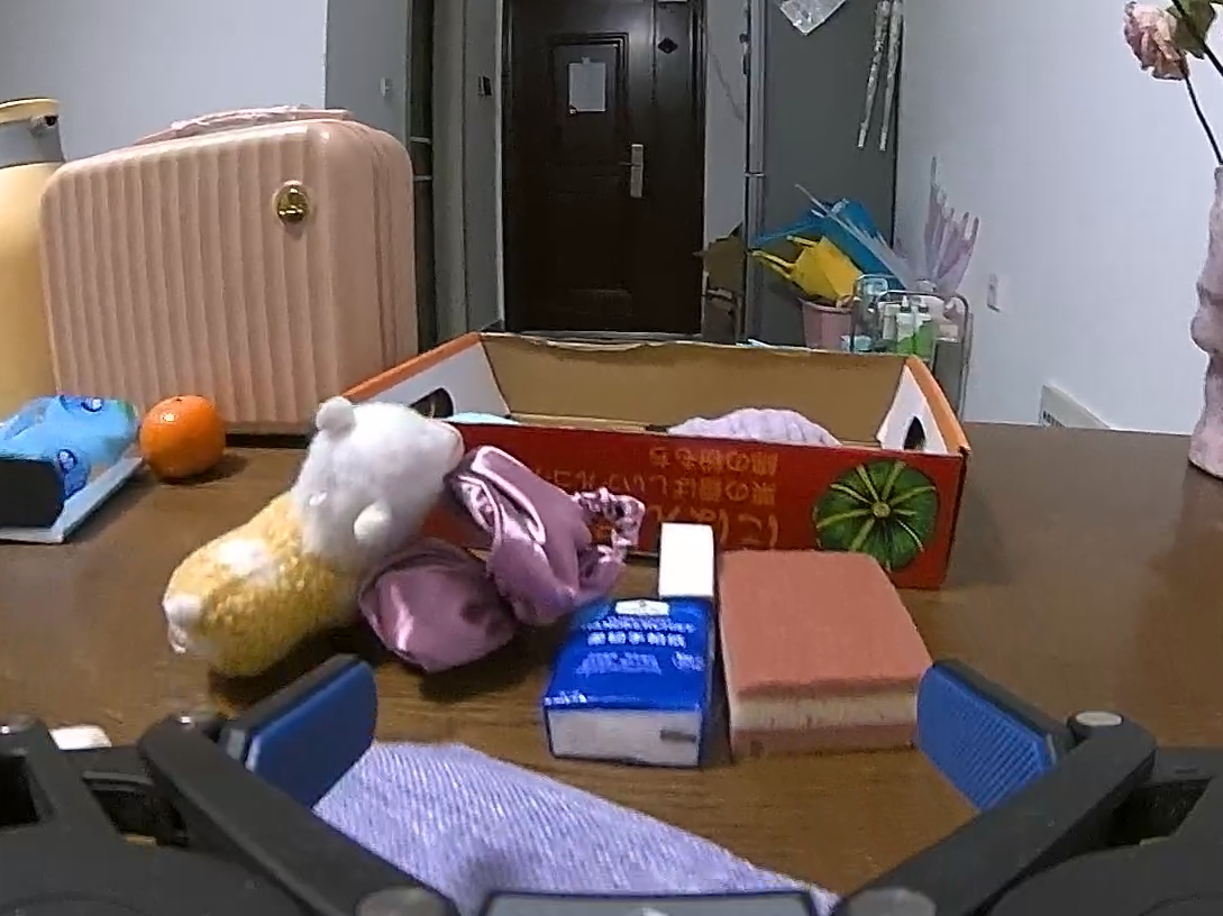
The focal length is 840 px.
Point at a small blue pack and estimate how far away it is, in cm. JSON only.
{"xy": [632, 679], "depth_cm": 27.3}
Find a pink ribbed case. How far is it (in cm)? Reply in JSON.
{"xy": [176, 278], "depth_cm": 53.7}
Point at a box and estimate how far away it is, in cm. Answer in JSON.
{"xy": [806, 512], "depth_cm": 38.4}
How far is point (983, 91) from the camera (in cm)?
181.6
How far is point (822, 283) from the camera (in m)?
2.625
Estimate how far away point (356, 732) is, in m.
0.120
